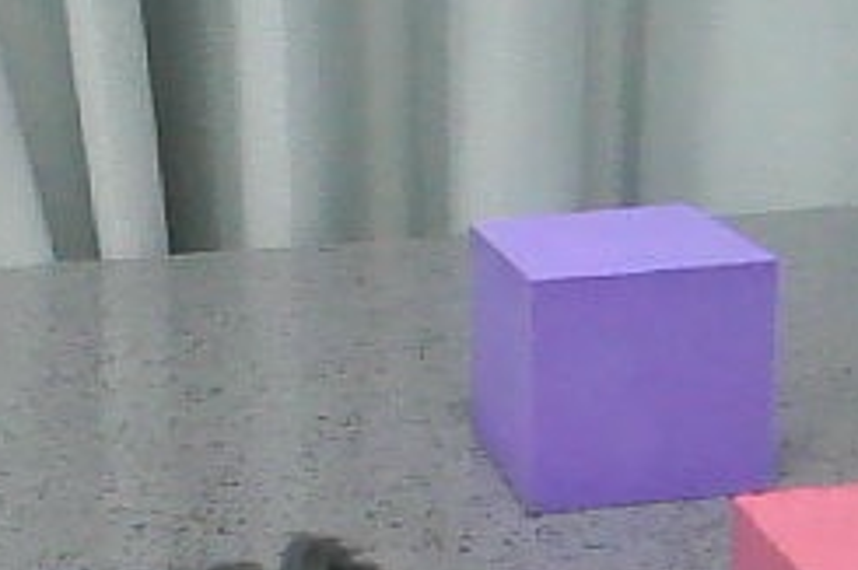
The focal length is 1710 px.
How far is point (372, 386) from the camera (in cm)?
51.2
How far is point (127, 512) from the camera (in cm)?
43.3
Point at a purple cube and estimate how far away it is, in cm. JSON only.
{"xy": [625, 323], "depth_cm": 40.6}
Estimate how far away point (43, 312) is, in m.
0.61
